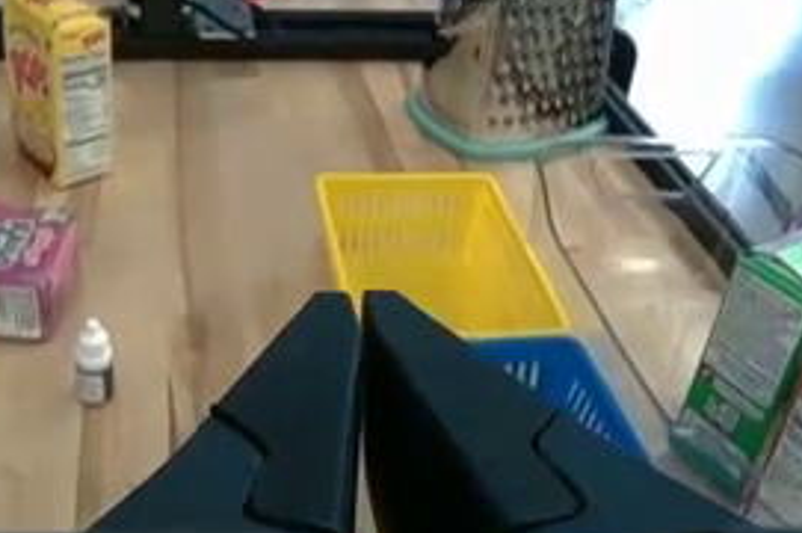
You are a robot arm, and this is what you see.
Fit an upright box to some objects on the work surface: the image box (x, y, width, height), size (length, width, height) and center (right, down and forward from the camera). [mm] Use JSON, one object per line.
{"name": "small white dropper bottle", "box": [74, 317, 38, 89], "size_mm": [16, 13, 39], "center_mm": [-154, 52, 477]}

